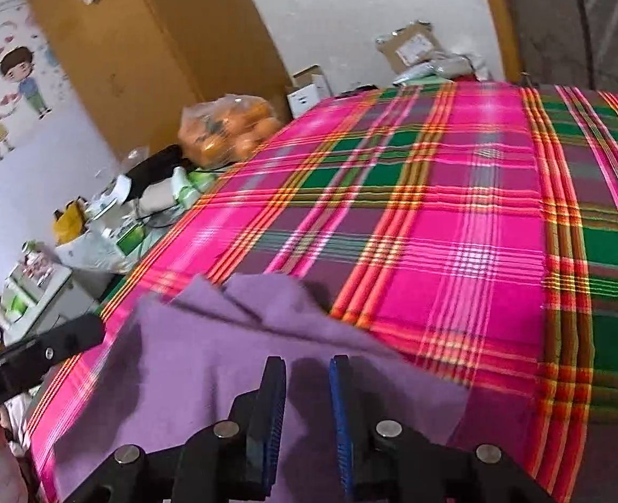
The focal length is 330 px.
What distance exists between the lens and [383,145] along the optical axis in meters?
0.354

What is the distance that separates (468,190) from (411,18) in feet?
3.785

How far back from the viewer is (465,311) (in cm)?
16.5

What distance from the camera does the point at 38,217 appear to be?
1166mm

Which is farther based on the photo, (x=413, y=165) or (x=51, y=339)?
(x=413, y=165)

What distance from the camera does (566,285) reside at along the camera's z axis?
0.481ft

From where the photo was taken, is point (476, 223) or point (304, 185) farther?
point (304, 185)

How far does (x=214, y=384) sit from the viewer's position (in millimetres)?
142

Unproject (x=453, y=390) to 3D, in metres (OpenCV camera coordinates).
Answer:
(0.059, 0.055, 0.115)

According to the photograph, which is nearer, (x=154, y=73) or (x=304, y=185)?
(x=304, y=185)

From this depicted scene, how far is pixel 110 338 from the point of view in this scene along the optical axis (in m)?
0.283

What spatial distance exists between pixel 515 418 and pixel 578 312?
72 mm

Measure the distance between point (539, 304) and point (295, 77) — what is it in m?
1.512

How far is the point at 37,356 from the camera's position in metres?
0.128

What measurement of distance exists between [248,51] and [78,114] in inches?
37.42

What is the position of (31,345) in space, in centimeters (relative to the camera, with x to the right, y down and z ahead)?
(-15.4, 4.7, 12.6)

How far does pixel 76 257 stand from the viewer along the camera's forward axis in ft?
3.721
